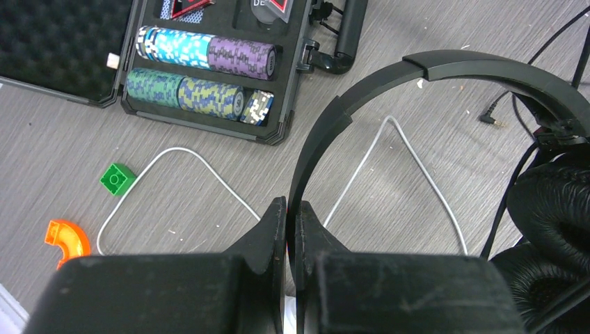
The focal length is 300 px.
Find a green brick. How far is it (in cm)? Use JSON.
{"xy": [117, 179], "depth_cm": 39.8}
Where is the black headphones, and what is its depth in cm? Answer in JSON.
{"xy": [547, 198], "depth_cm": 12.4}
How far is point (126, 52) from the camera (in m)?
0.364
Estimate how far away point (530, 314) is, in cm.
13.2
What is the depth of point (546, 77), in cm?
9.8
